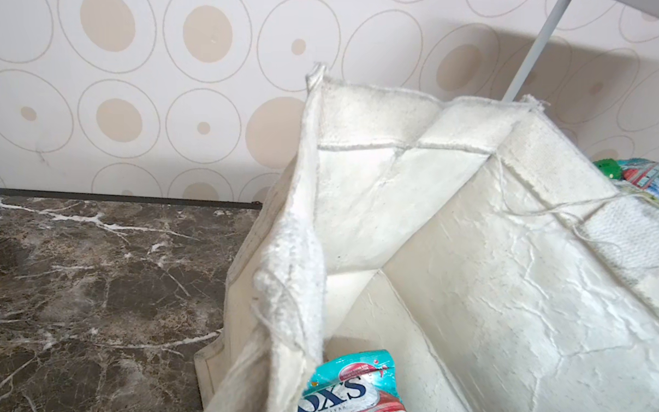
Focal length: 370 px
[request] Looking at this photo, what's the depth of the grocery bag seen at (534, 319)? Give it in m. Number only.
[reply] 0.24
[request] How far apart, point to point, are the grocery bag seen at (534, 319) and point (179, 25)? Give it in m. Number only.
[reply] 0.43
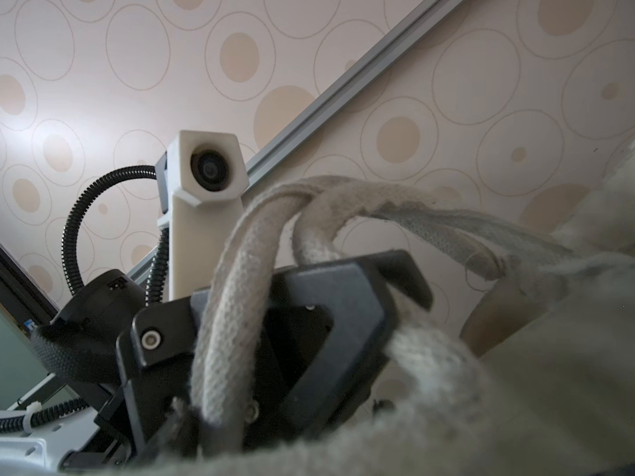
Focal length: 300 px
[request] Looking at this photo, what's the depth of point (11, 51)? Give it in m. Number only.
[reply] 0.43
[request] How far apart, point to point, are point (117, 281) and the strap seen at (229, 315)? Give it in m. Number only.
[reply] 0.14
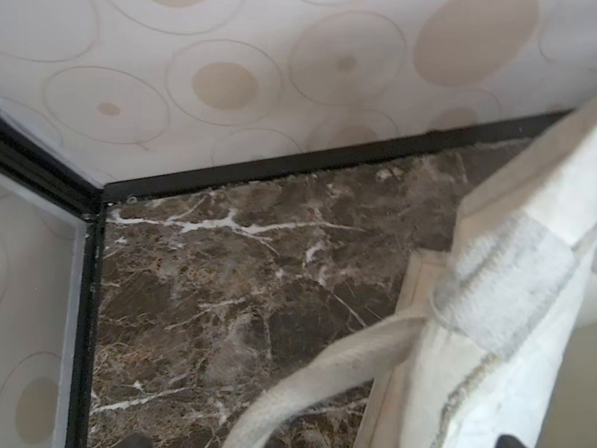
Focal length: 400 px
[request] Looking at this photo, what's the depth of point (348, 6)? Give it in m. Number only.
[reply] 0.31
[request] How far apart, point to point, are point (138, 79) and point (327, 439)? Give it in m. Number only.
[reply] 0.33
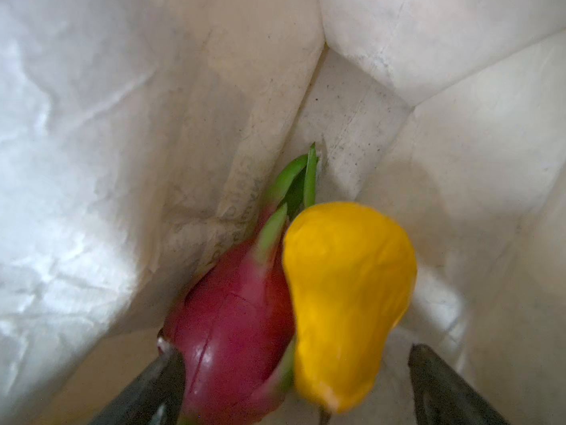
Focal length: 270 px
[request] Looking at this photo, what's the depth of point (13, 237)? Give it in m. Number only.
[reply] 0.07
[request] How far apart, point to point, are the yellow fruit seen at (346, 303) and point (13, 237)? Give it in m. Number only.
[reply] 0.10
